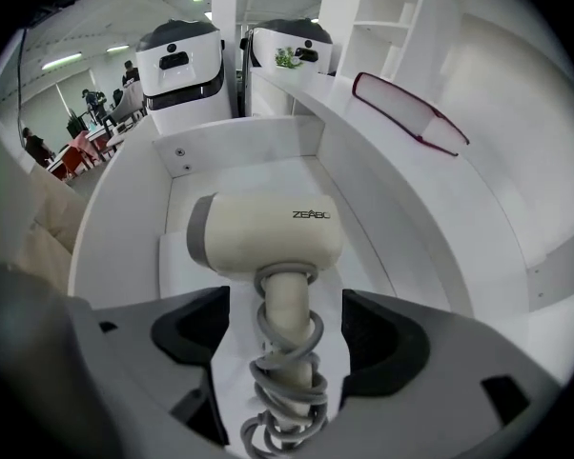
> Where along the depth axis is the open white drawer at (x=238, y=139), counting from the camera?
20.2 cm
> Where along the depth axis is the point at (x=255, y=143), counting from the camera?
21.7 cm
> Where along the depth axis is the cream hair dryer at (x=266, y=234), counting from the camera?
8.8 cm
